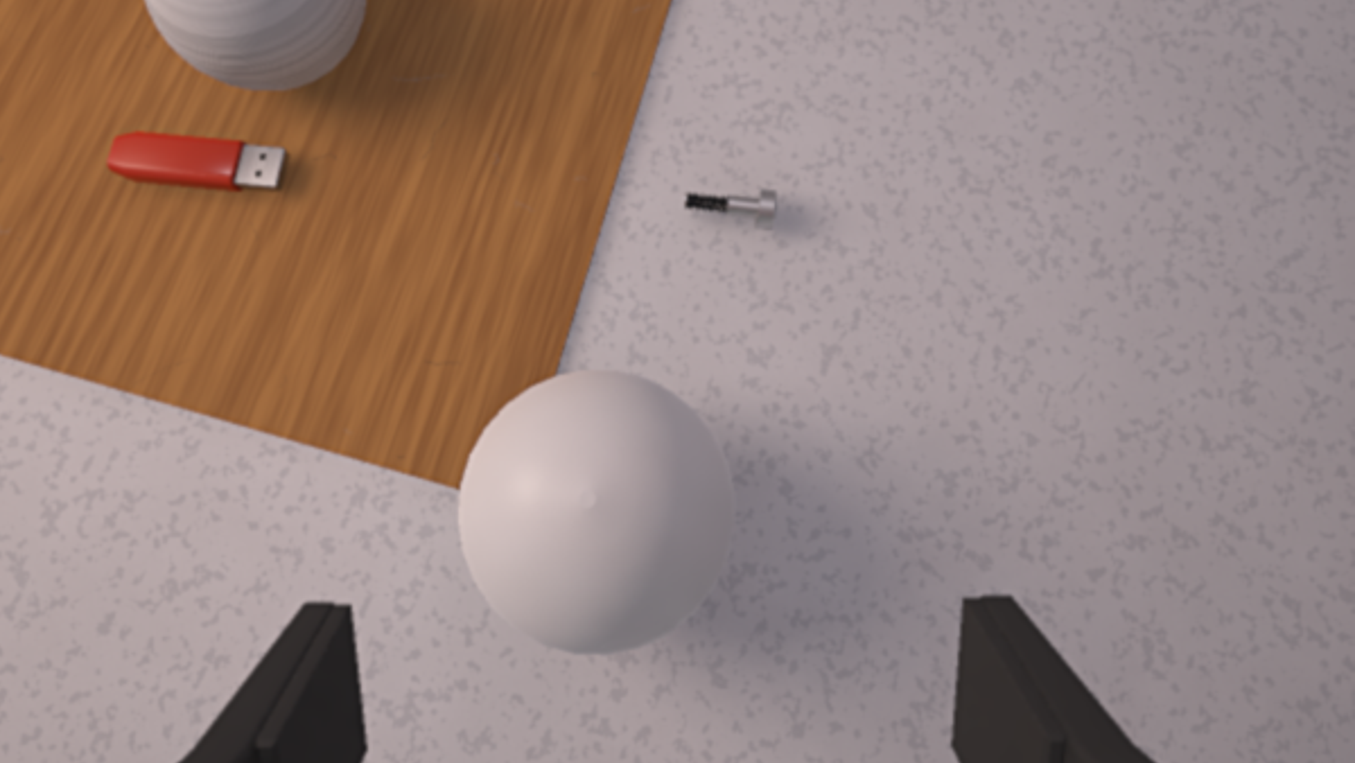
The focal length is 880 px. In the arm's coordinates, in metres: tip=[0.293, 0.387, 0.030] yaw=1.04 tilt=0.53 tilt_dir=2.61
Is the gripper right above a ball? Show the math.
Ball: pixel (597, 513)
Where the gripper would land: (655, 630)
Error right in the picture ≈ -0.010 m
Error up in the picture ≈ 0.022 m
Picture right, in the arm's axes = (cos(yaw), sin(yaw)) = (cos(1.04), sin(1.04)) = (0.506, 0.862)
Picture up, in the arm's axes = (-sin(yaw), cos(yaw)) = (-0.862, 0.506)
Move = error right × picture right + error up × picture up = -0.010 × (0.506, 0.862) + 0.022 × (-0.862, 0.506) = (-0.024, 0.003) m
Target = tip + move = (0.293, 0.387) + (-0.024, 0.003) = (0.269, 0.390) m
Length of the move = √((-0.024)² + 0.003²) = 0.024 m
Lined up (within 0.02 m)? 0.024 ≥ 0.02, so no
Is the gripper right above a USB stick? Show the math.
USB stick: pixel (197, 161)
Where the gripper would land: (655, 630)
Error right in the picture ≈ -0.127 m
Error up in the picture ≈ 0.122 m
Picture right, in the arm's axes = (cos(yaw), sin(yaw)) = (cos(1.04), sin(1.04)) = (0.506, 0.862)
Picture up, in the arm's axes = (-sin(yaw), cos(yaw)) = (-0.862, 0.506)
Move = error right × picture right + error up × picture up = -0.127 × (0.506, 0.862) + 0.122 × (-0.862, 0.506) = (-0.169, -0.048) m
Target = tip + move = (0.293, 0.387) + (-0.169, -0.048) = (0.124, 0.339) m
Length of the move = √((-0.169)² + (-0.048)²) = 0.176 m
Lined up (within 0.02 m)? 0.176 ≥ 0.02, so no
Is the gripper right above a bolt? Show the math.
Bolt: pixel (739, 206)
Where the gripper would land: (655, 630)
Error right in the picture ≈ 0.025 m
Error up in the picture ≈ 0.106 m
Picture right, in the arm's axes = (cos(yaw), sin(yaw)) = (cos(1.04), sin(1.04)) = (0.506, 0.862)
Picture up, in the arm's axes = (-sin(yaw), cos(yaw)) = (-0.862, 0.506)
Move = error right × picture right + error up × picture up = 0.025 × (0.506, 0.862) + 0.106 × (-0.862, 0.506) = (-0.079, 0.075) m
Target = tip + move = (0.293, 0.387) + (-0.079, 0.075) = (0.214, 0.462) m
Length of the move = √((-0.079)² + 0.075²) = 0.109 m
Lined up (within 0.02 m)? 0.109 ≥ 0.02, so no
